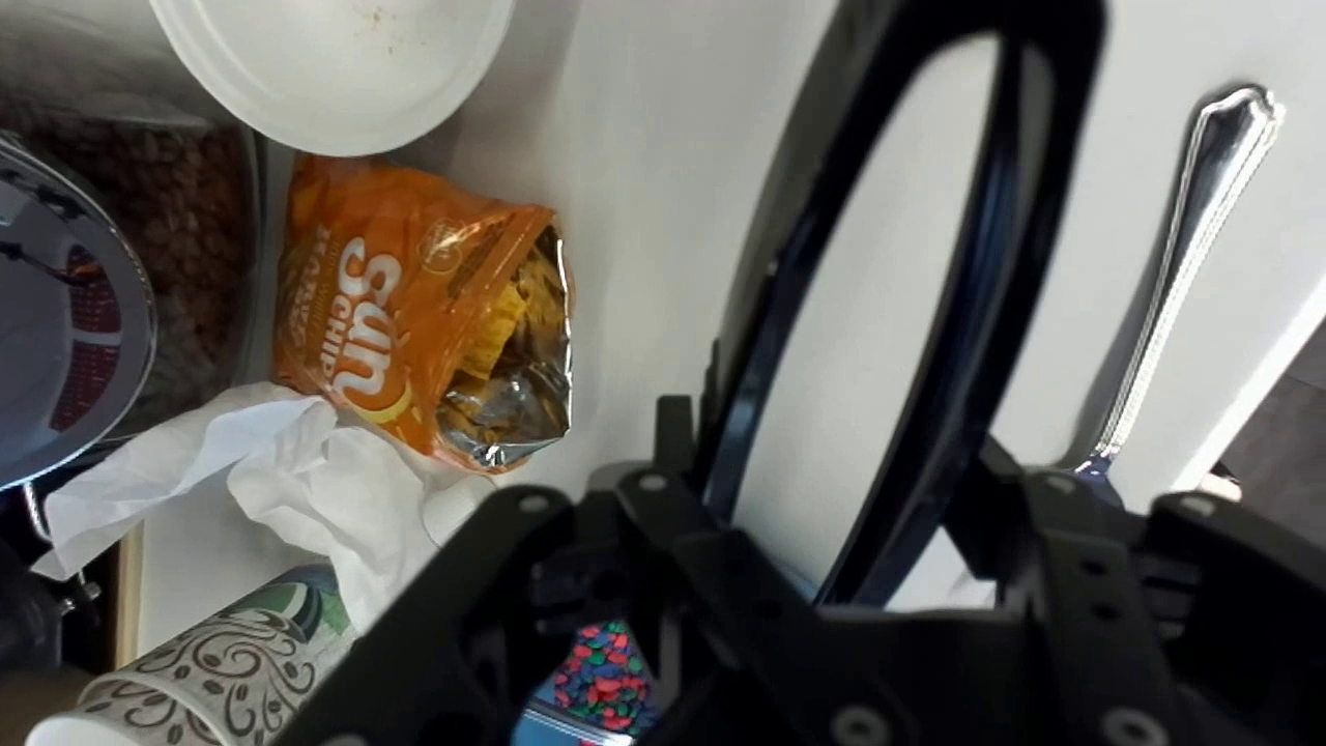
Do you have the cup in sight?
yes
